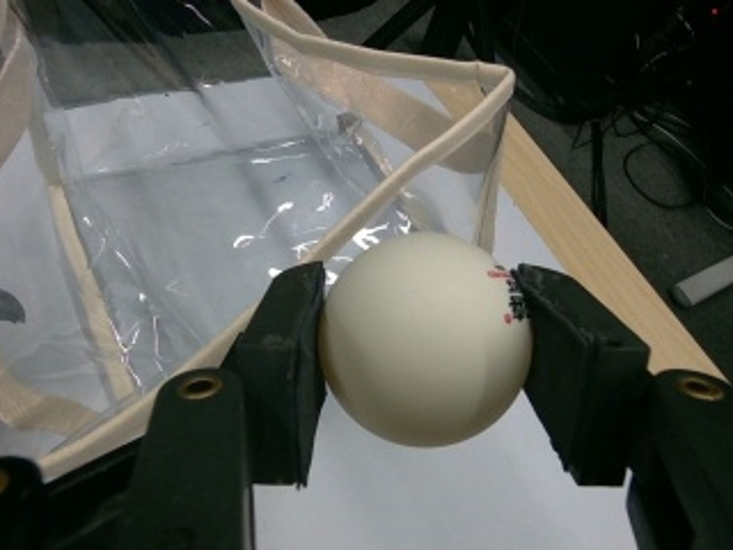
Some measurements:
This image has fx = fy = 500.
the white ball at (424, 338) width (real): 4 cm
